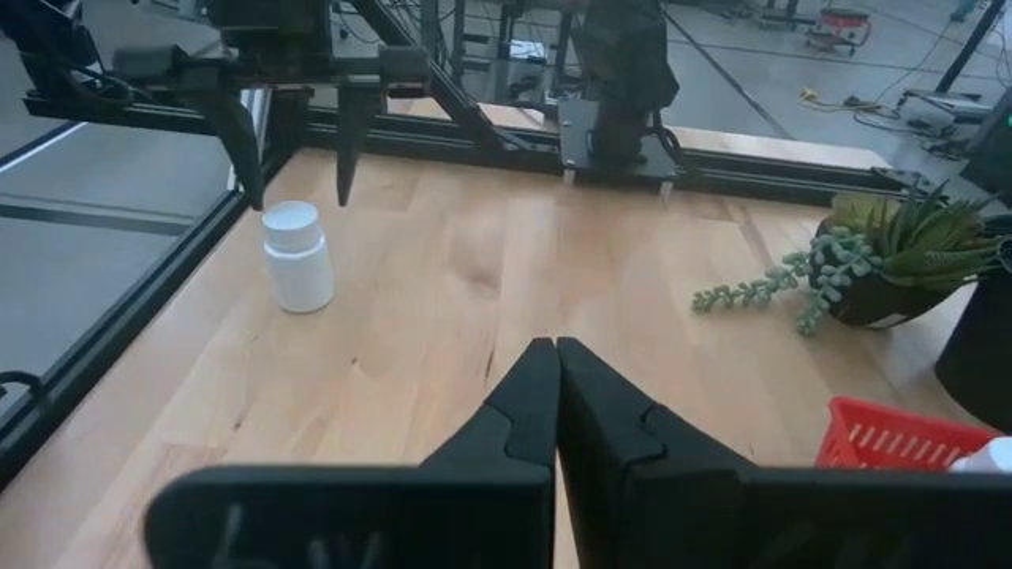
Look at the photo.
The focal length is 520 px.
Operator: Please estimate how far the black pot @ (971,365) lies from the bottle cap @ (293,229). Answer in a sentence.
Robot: That's roughly 460mm.
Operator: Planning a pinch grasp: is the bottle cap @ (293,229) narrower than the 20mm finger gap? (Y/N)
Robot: N
